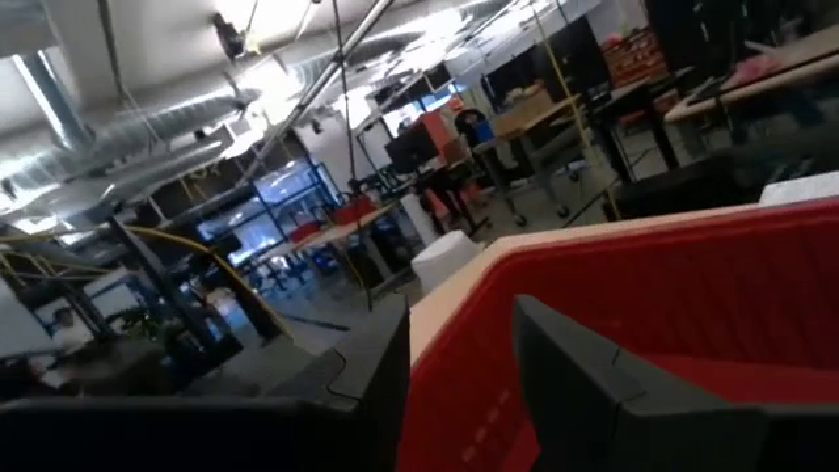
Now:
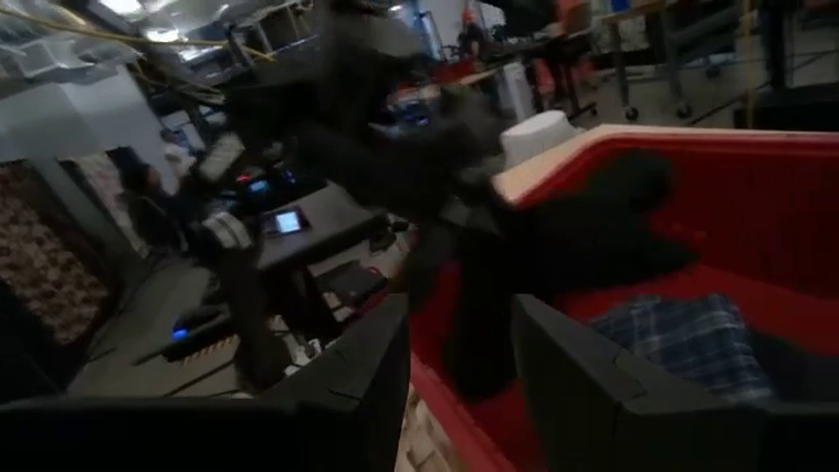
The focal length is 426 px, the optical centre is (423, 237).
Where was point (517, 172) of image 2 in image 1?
[435, 298]
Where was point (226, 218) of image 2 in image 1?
hidden
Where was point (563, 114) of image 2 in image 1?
[462, 233]
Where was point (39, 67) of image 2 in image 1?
out of view
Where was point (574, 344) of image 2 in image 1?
on the gripper
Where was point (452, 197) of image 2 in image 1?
hidden
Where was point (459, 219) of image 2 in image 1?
hidden
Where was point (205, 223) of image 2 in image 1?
hidden
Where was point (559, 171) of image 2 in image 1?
[471, 293]
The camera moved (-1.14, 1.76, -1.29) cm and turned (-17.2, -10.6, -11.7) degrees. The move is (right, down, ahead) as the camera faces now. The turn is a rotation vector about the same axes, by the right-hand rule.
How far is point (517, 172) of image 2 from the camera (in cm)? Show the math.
Match in image 1: (435, 298)
Lens distortion: small
With the camera's turn undone = (435, 298) rotated by (17.2, 10.6, 11.7) degrees = (516, 179)
Shift in y = 179 - 172 = 7 px, too small to triangulate
Depth: about 128.3 cm
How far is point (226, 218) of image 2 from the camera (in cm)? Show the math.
Match in image 1: hidden, so can't triangulate
Depth: about 52.3 cm
